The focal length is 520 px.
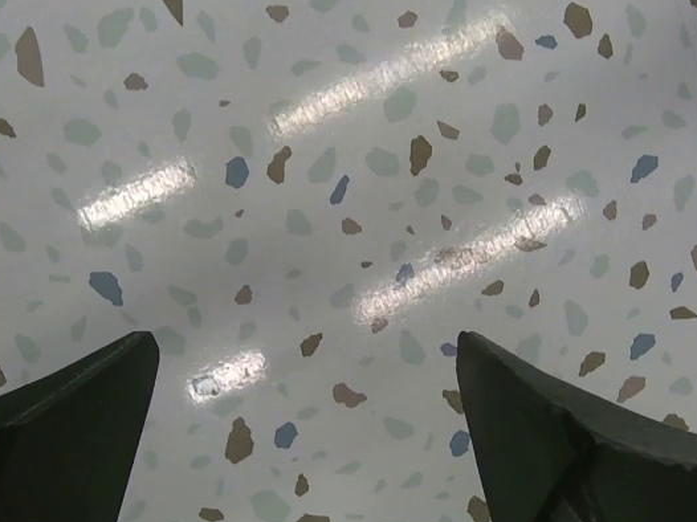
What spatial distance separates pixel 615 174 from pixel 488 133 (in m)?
0.078

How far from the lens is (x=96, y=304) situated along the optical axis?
0.859 ft

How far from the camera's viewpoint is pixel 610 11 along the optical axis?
27.6 cm

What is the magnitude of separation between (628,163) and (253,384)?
240mm

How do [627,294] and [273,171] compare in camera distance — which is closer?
[273,171]

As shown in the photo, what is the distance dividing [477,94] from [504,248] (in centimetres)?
8.4

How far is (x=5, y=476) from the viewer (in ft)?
0.252

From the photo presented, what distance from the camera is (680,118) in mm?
289

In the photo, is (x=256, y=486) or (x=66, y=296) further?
(x=256, y=486)

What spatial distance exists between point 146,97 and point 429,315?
0.186 m

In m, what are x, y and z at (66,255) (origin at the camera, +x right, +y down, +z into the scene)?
(-0.143, -0.003, 0.257)

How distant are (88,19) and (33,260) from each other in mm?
122

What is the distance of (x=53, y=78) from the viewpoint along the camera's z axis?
24.4 cm

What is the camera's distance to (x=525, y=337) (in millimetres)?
296

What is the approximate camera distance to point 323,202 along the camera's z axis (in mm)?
270

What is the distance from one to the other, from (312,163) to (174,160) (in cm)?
7.0

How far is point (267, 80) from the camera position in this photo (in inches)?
10.16

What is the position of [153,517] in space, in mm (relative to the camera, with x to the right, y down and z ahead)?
(-108, 142, 282)

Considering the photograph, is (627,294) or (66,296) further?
(627,294)

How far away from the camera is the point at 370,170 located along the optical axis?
271 mm

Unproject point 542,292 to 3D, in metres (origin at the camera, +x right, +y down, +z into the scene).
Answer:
(0.109, 0.017, 0.293)
